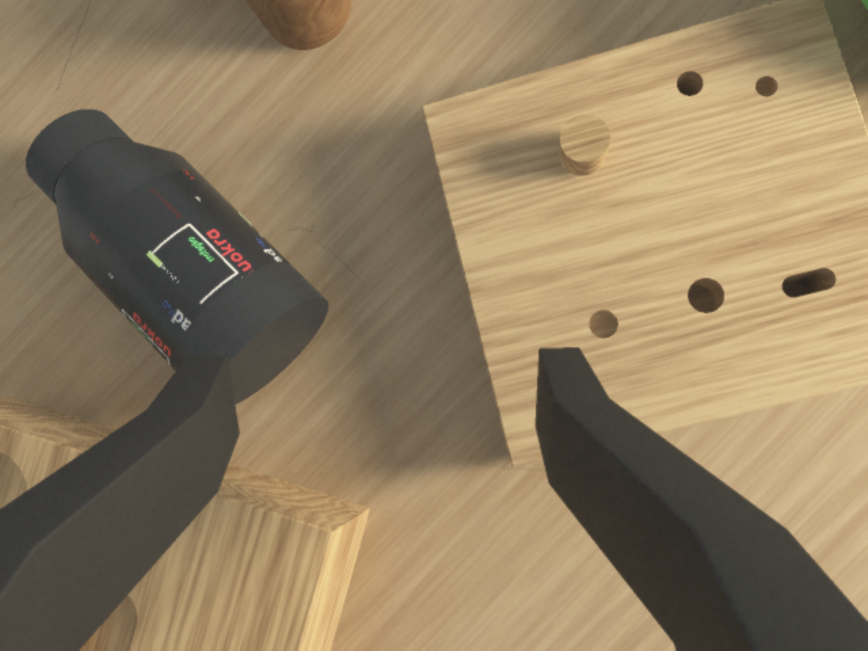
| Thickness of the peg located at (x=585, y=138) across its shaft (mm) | 13 mm |
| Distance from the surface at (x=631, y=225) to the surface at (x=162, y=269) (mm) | 126 mm |
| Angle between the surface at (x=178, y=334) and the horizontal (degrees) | 26° |
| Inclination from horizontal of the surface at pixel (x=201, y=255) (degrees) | 25° |
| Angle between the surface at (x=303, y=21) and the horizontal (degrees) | 90° |
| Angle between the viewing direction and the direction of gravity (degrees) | 10° |
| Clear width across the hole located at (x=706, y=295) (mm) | 9 mm |
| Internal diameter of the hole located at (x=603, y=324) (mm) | 8 mm |
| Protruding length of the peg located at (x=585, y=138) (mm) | 12 mm |
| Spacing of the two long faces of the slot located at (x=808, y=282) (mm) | 6 mm |
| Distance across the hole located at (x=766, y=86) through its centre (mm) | 6 mm |
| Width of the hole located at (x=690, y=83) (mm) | 7 mm |
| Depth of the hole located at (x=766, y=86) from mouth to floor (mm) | 5 mm |
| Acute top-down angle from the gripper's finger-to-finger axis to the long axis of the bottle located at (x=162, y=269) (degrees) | 46° |
